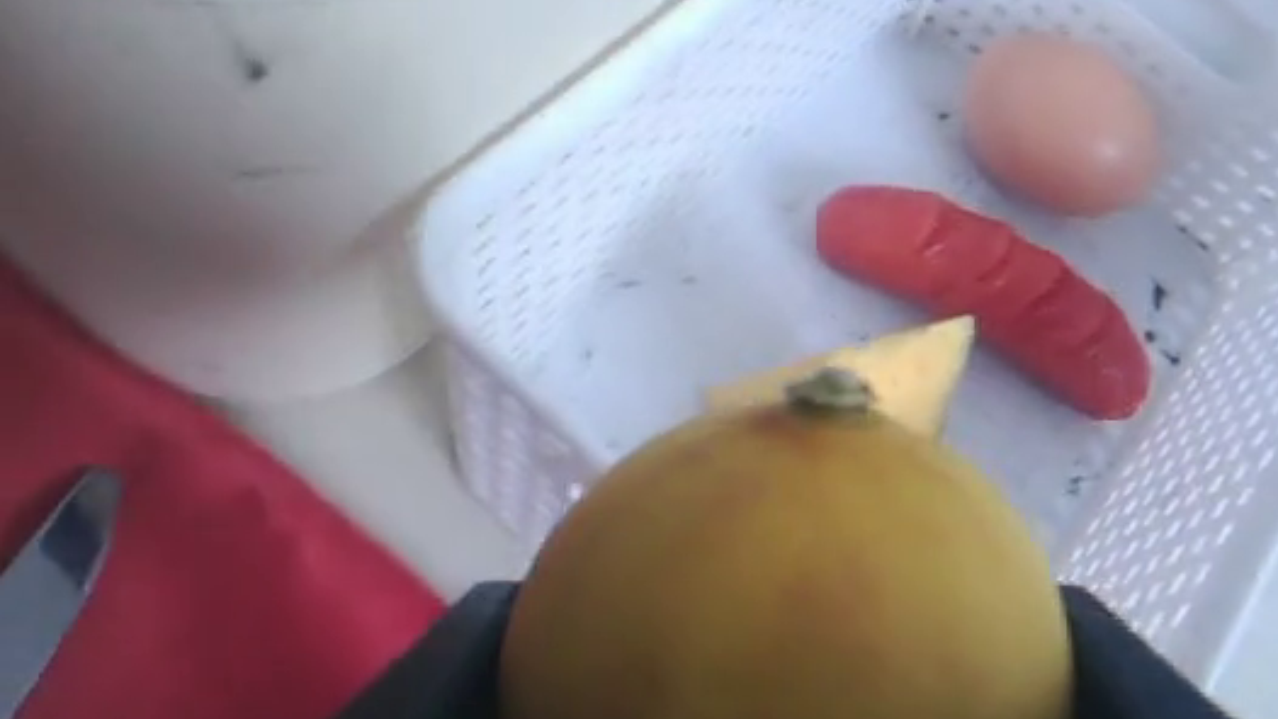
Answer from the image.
**How wide is the egg at (1055, 120), for grasping purposes? Roughly is fine.**
5 centimetres

**How long would a straight line from the egg at (1055, 120) to the yellow lemon at (790, 654) be? Roughly is fine.**
25 centimetres

